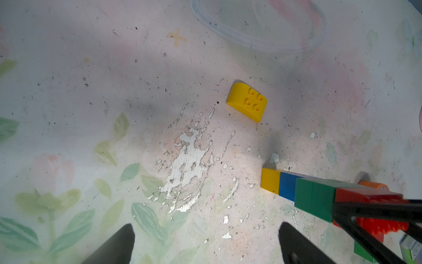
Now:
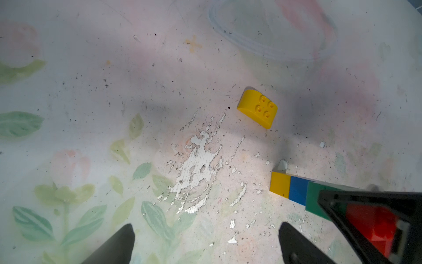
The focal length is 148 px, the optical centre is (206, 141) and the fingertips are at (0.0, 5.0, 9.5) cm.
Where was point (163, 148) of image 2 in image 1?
[151, 147]
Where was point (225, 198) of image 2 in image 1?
[217, 194]
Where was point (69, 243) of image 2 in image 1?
[57, 251]
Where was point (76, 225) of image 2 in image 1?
[63, 232]
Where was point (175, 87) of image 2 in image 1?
[161, 83]
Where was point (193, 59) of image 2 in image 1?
[178, 53]
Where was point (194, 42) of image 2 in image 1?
[178, 35]
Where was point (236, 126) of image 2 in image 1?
[226, 121]
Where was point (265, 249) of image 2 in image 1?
[260, 242]
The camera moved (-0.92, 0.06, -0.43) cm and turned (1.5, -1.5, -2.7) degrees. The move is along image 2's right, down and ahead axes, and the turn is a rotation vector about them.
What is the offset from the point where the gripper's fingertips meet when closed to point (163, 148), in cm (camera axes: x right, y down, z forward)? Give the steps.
Same point in image 1: (151, 147)
Lens distortion: small
Without the rotation = (151, 147) rotated by (-1.5, 1.5, 2.7) degrees = (155, 148)
Shift in x = 155 - 163 = -8 px, too small to triangulate
Depth ≈ 19.7 cm
Right of the camera = (x - centre x) × depth / focal length = (163 - 206) × 19.7 / 148 = -5.7 cm
Down from the camera = (y - centre y) × depth / focal length = (148 - 141) × 19.7 / 148 = 0.9 cm
From the fingertips = (right, down, depth) - fingertips = (-5.7, 0.9, 19.7) - (0.0, 5.0, 9.5) = (-5.7, -4.1, 10.2) cm
Between the fingers? no
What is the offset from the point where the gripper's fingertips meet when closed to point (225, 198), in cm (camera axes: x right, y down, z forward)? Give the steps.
Same point in image 1: (217, 194)
Lens distortion: small
Without the rotation = (217, 194) rotated by (-1.5, 1.5, 2.7) degrees = (218, 199)
Shift in x = 218 - 225 = -7 px, too small to triangulate
Depth ≈ 22.3 cm
Right of the camera ≈ 2.8 cm
Down from the camera ≈ 8.0 cm
From the fingertips = (right, down, depth) - fingertips = (2.8, 8.0, 22.3) - (0.0, 5.0, 9.5) = (2.8, 3.0, 12.8) cm
Between the fingers? no
